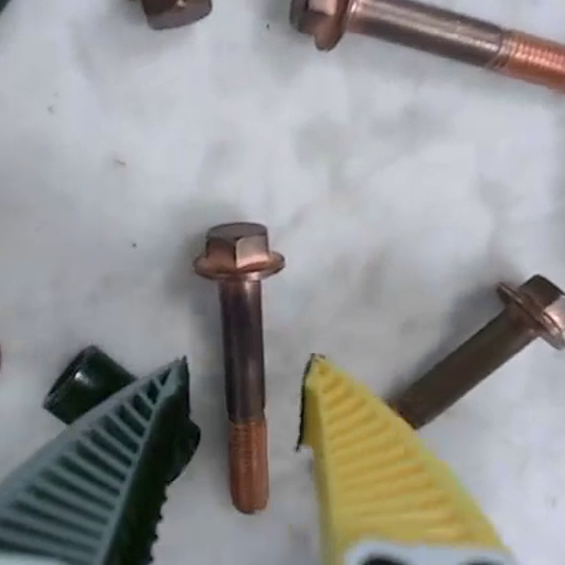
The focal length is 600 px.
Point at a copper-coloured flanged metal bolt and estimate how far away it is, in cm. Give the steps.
Location: (539, 309)
Edges: (437, 416), (558, 288)
Size in the image = sqrt((558 - 437)^2 + (416 - 288)^2) = 176 px
Real size: about 4.2 cm
Depth = focal length * real size / size in the image = 600 * 4.2 / 176 = 14.3 cm
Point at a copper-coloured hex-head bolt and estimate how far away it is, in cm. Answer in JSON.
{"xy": [331, 3], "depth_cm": 11.9}
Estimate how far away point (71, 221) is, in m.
0.136
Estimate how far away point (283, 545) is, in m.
0.160
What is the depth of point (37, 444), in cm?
14.6
